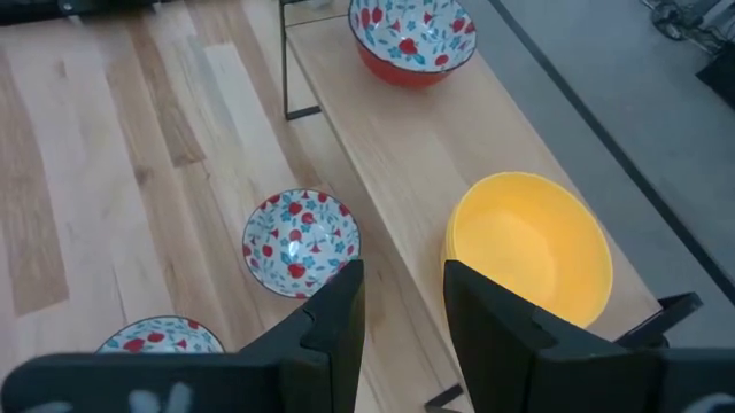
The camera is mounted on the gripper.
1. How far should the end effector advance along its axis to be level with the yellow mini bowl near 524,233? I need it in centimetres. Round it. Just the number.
19
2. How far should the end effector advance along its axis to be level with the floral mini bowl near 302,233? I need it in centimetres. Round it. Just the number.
30
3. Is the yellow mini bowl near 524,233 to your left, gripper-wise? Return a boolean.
False
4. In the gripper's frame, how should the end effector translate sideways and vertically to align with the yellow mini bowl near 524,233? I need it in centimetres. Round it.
12 right / 7 down
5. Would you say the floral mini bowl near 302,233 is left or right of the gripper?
left
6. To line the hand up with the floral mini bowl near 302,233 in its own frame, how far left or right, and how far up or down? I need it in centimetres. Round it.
9 left / 13 down
